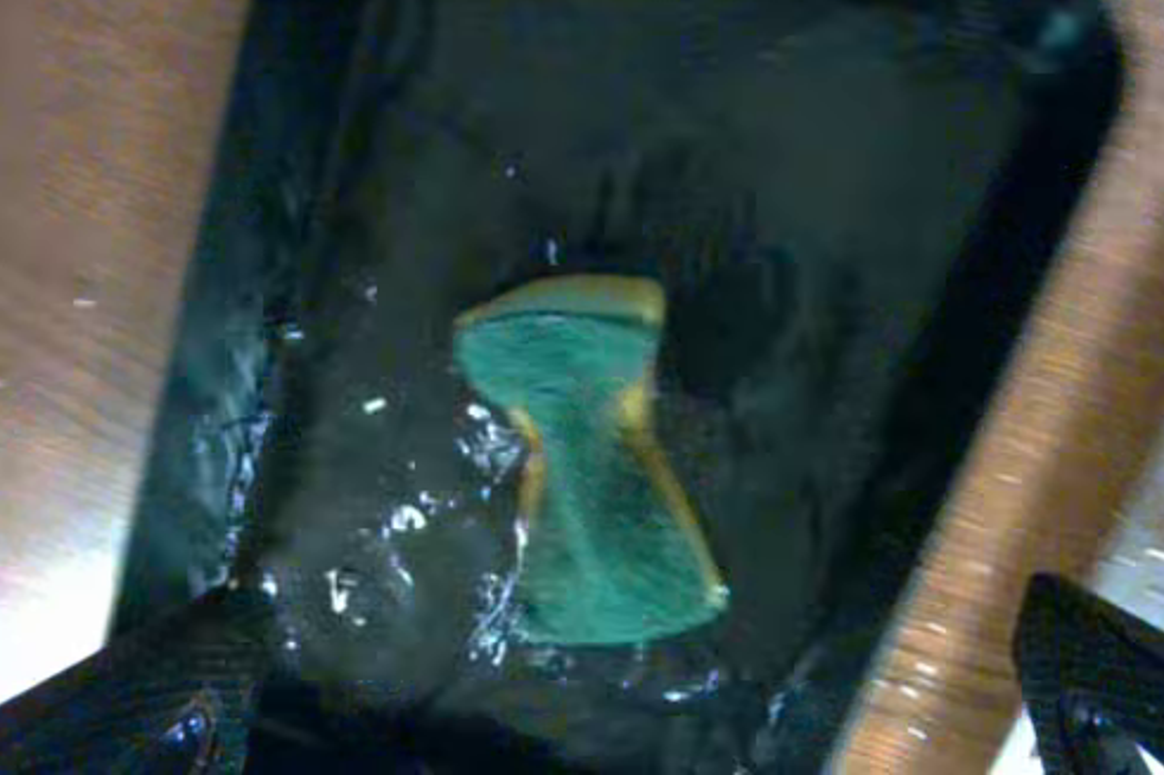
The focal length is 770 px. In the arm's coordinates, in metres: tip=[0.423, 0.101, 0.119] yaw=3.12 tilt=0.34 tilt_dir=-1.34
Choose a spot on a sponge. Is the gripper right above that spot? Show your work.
Sponge: pixel (584, 479)
Going straight down, the gripper lands at: (681, 411)
Gap right in the picture ≈ -0.023 m
Gap up in the picture ≈ -0.011 m
Picture right, in the arm's axes = (cos(yaw), sin(yaw)) = (cos(3.12), sin(3.12)) = (-1.000, 0.022)
Picture up, in the arm's axes = (-sin(yaw), cos(yaw)) = (-0.022, -1.000)
Move = gap right × picture right + gap up × picture up = -0.023 × (-1.000, 0.022) + (-0.011) × (-0.022, -1.000) = (0.023, 0.010) m
Goal = tip + move = (0.423, 0.101) + (0.023, 0.010) = (0.446, 0.111) m
Length of the move = √(0.023² + 0.010²) = 0.025 m
Lined up (within 0.02 m)? 0.025 ≥ 0.02, so no
